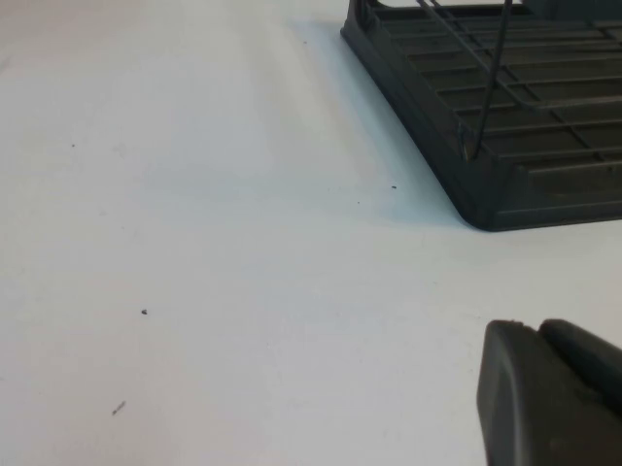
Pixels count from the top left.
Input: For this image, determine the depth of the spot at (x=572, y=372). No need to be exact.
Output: Around 10 centimeters.
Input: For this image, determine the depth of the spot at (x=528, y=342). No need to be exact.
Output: Around 11 centimeters.
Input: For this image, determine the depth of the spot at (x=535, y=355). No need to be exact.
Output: Around 10 centimeters.
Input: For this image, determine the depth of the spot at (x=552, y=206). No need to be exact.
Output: Around 35 centimeters.
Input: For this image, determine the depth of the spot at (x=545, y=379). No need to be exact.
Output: Around 9 centimeters.
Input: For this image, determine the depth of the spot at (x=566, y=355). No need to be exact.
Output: Around 10 centimeters.
